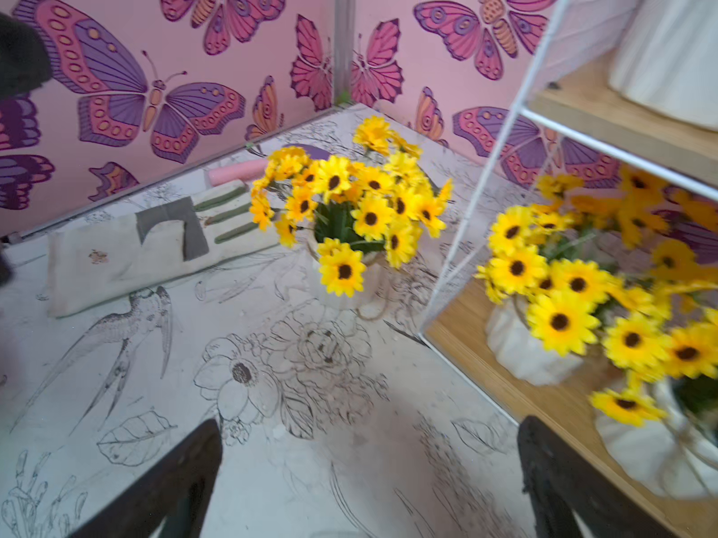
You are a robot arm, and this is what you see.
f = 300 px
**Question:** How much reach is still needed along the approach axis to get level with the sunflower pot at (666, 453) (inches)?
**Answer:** Still 3.2 in.

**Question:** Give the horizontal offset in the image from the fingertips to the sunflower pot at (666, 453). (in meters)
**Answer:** 0.219 m to the right or so.

